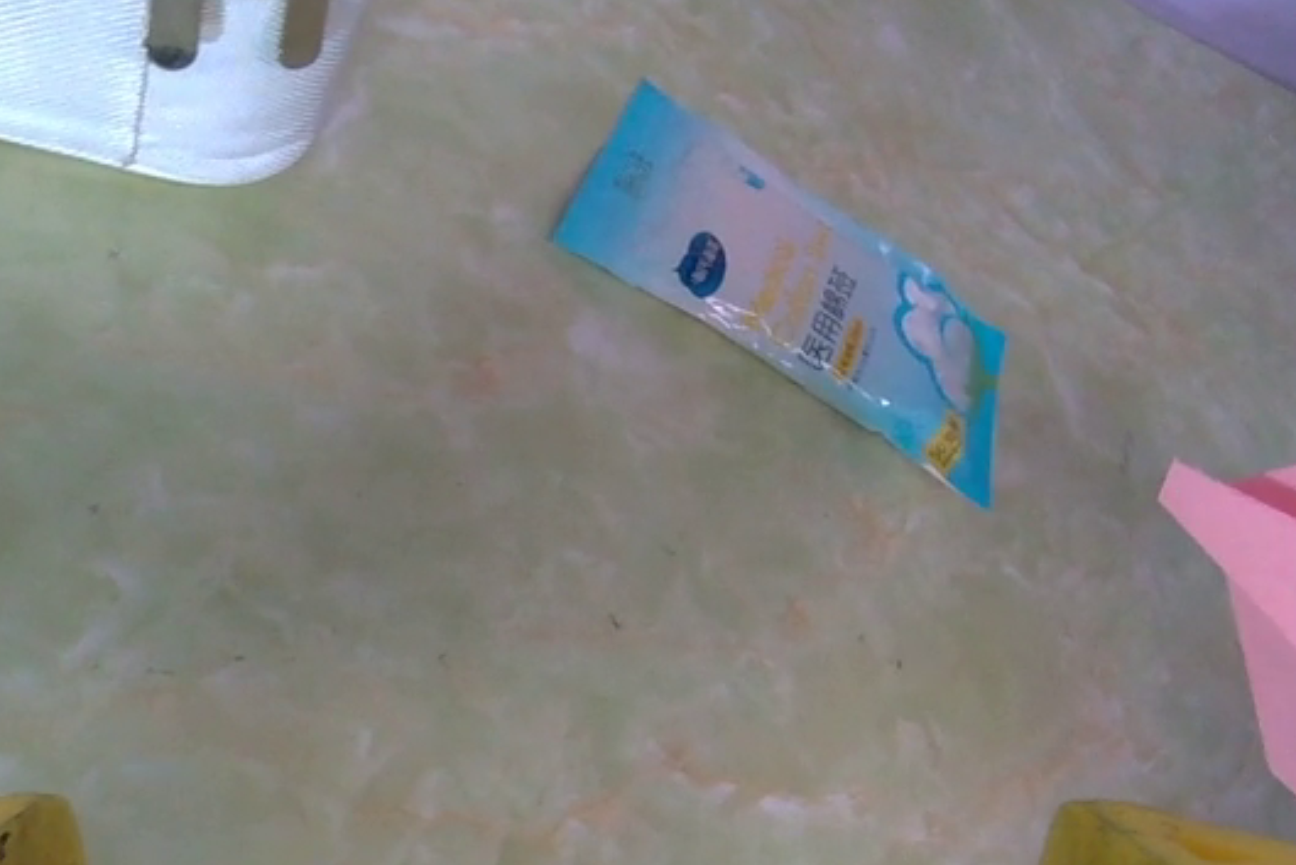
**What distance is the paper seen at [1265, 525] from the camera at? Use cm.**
27.9

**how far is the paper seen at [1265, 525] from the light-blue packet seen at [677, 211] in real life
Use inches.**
7.9

